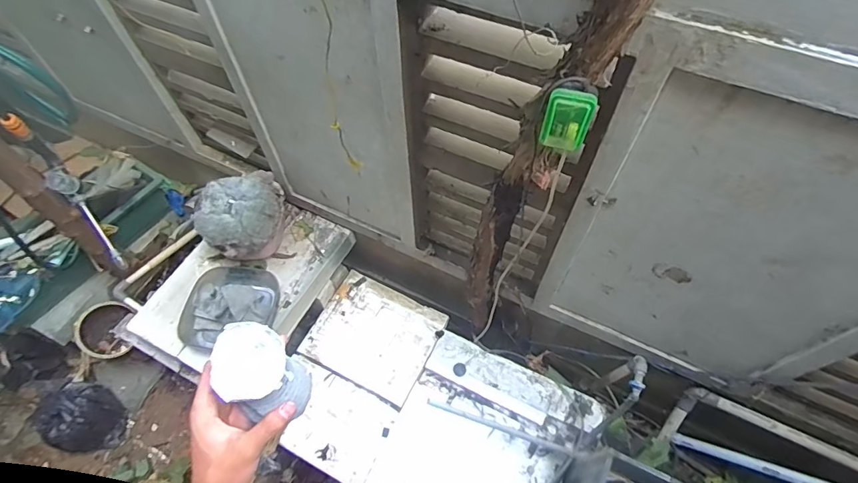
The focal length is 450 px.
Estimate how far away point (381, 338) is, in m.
1.430
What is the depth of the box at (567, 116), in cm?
61.5
